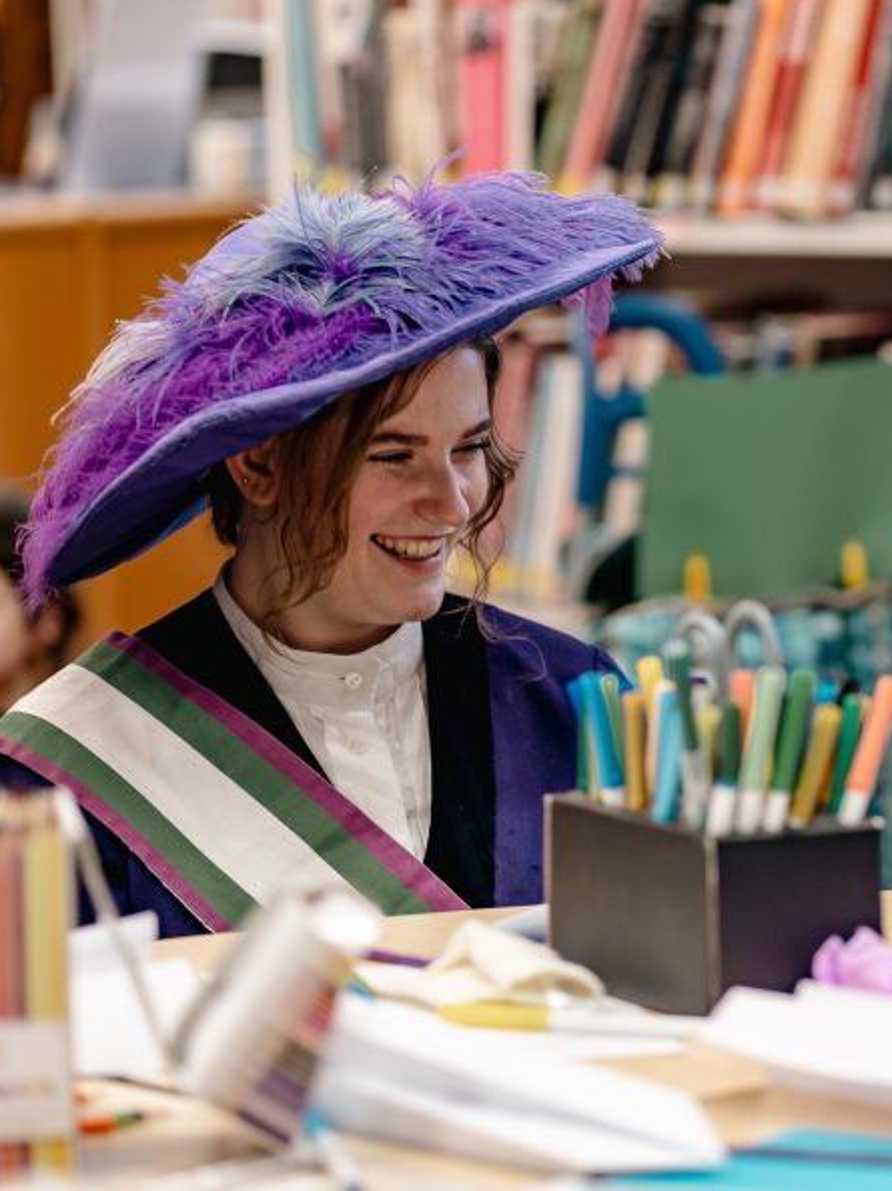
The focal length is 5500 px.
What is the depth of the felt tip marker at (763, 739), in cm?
301.9
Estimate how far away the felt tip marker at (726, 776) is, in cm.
301.6
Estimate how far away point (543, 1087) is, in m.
2.88
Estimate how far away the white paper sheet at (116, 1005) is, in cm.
296.6
